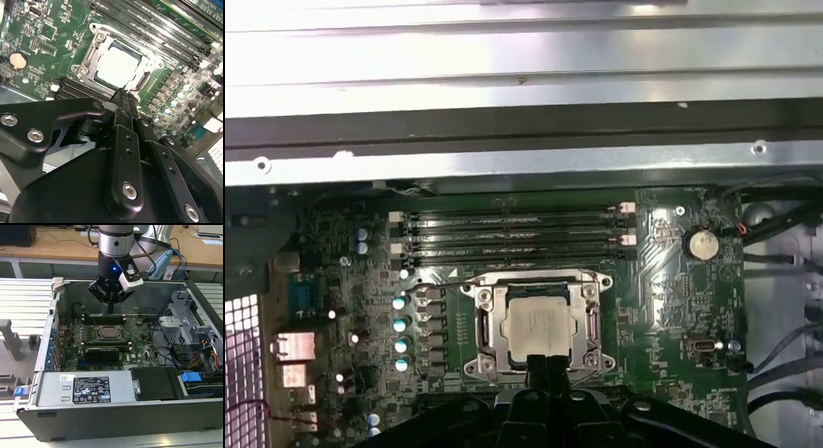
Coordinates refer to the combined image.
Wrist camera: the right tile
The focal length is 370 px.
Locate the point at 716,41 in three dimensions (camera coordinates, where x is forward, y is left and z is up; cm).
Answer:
(27.3, -14.5, 13.9)

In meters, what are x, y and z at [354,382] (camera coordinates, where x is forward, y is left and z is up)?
(0.246, 0.112, -0.103)

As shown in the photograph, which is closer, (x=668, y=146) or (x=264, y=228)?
(x=668, y=146)

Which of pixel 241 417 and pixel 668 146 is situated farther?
pixel 241 417

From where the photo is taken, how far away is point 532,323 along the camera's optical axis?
0.799 ft

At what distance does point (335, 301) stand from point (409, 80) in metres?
0.166

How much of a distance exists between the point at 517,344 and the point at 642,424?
0.148 m

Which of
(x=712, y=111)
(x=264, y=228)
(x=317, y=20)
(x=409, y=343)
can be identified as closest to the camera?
(x=712, y=111)

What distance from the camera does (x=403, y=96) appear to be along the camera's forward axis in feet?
0.897

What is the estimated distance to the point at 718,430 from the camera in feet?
0.311

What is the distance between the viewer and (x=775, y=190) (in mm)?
265

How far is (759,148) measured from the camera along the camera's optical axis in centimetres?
10.3

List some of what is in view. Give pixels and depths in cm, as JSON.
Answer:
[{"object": "cover", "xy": [539, 290], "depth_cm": 24.7}, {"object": "round coin battery", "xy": [703, 244], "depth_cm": 24.7}, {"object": "cpu", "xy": [541, 324], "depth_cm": 24.4}]

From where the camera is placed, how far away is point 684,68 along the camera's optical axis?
0.274m

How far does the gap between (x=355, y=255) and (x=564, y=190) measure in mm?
148

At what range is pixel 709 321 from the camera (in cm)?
25.3

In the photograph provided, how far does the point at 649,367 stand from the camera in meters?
0.253

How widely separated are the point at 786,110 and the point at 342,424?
292mm
